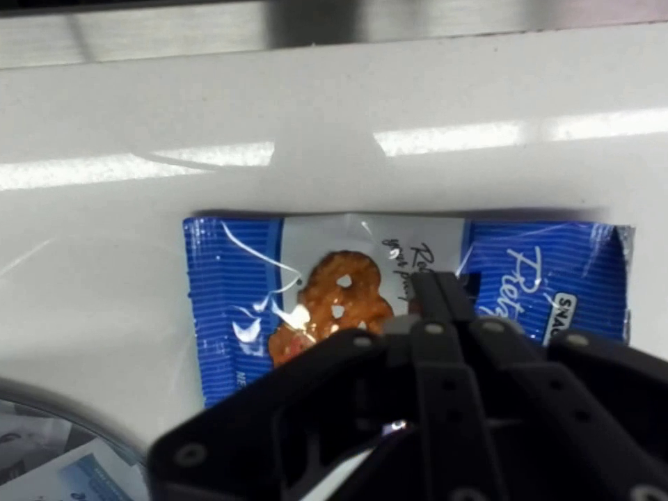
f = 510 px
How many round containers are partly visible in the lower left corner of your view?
One
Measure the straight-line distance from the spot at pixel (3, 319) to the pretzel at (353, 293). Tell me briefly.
Around 0.146 meters, point to point.
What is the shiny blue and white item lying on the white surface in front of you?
A pretzel snack packet
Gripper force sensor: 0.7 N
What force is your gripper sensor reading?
0.7 N
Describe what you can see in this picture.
A black gripper is over a blue and white packet of pretzels on a glossy white surface, with part of a round container holding other packets at the lower left.
